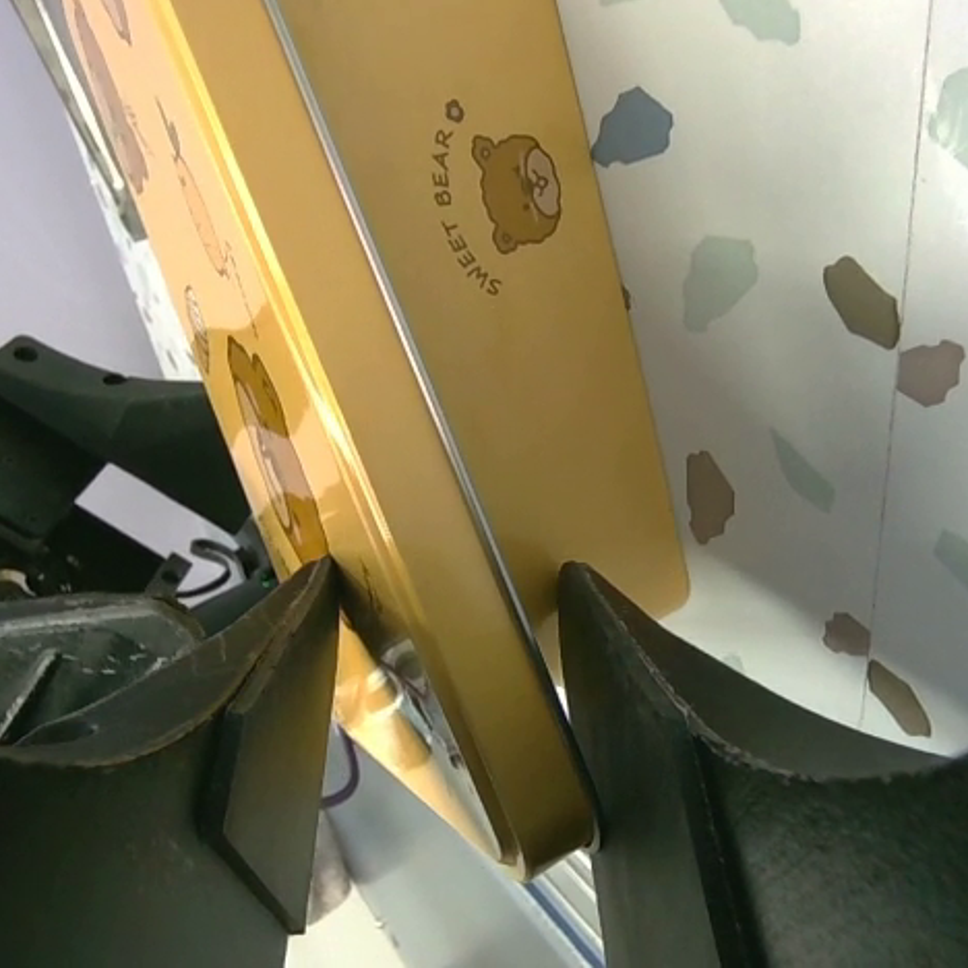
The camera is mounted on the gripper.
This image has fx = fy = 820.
Distance between end-effector fingertips and the gold tin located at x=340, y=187? Answer in inches.
2.9 in
